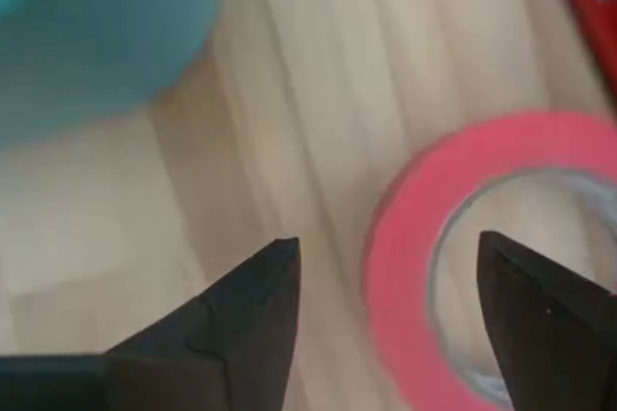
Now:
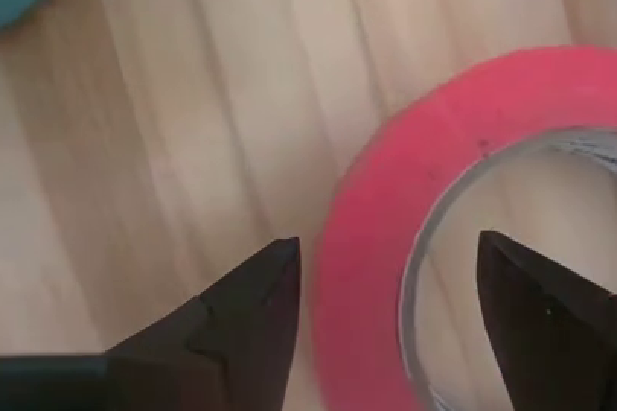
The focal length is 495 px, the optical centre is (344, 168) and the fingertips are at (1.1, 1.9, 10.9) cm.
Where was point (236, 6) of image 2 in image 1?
[312, 75]
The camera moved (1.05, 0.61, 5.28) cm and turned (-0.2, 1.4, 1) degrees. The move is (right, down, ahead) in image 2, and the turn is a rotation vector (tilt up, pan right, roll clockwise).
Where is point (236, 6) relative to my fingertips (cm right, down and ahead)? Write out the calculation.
Same point in image 1: (312, 75)
Lens distortion: small
Corrected for the turn = (312, 75) rotated by (0.2, -1.4, -1) degrees = (298, 74)
Shift in y = 74 - 6 = 68 px
Pixels from centre = 74 - 168 = -94 px
Depth = (focal length * move down - pixels from centre * move ahead) / shift = (495 * 0.61 - (-94) * 5.28) / 68 = (301.95 - (-496.32)) / 68 = 798.27 / 68 = 11.7 cm
Right of the camera = (x - centre x) * depth / focal length = (236 - 344) * 11.7 / 495 = -2.6 cm
Down from the camera = (y - centre y) * depth / focal length = (6 - 168) * 11.7 / 495 = -3.8 cm
Offset = (right, down, depth) - fingertips = (-2.6, -3.8, 11.7) - (1.1, 1.9, 10.9) = (-3.7, -5.7, 0.8) cm
Between the fingers? no
